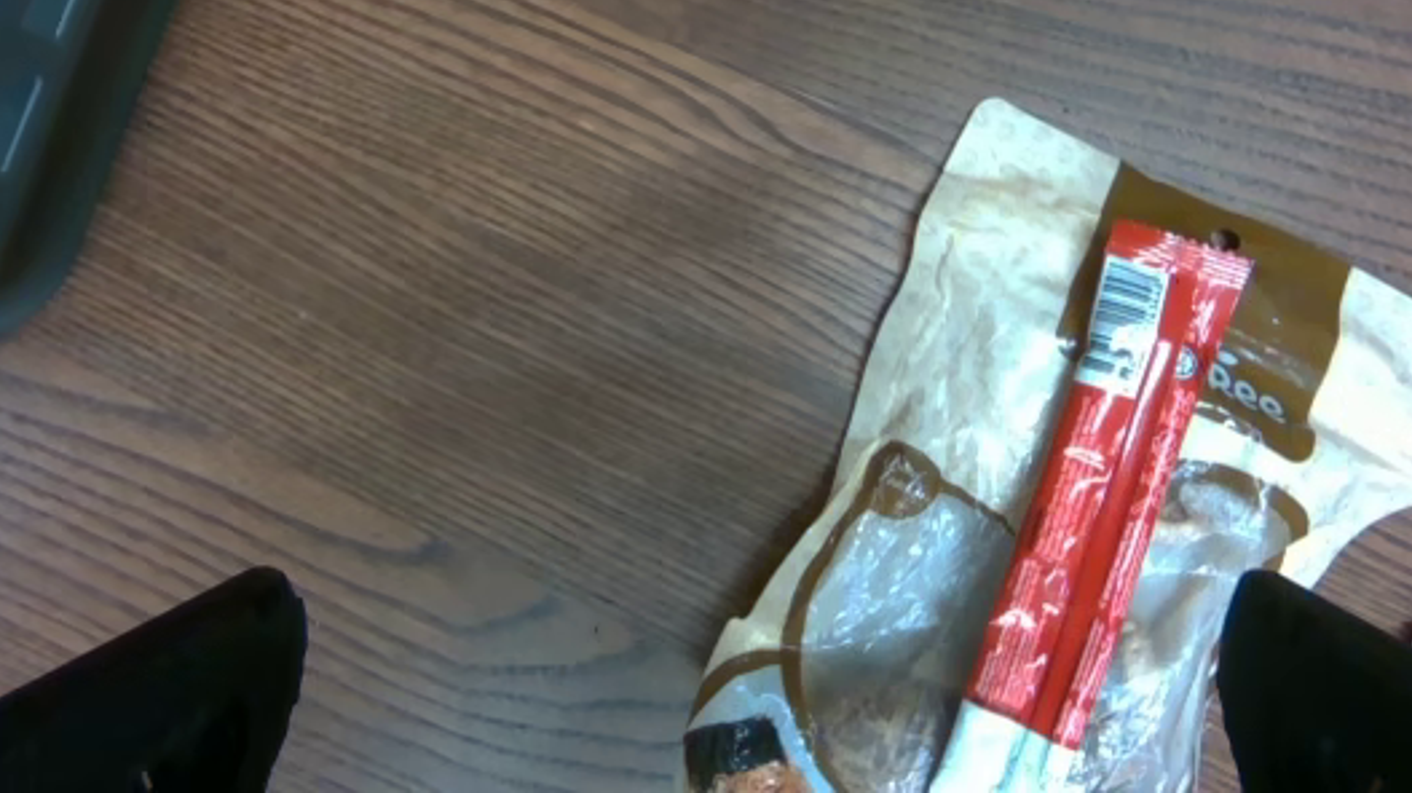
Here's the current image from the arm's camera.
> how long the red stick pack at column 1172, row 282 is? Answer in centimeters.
12.5 centimeters
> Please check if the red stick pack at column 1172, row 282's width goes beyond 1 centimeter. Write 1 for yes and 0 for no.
1
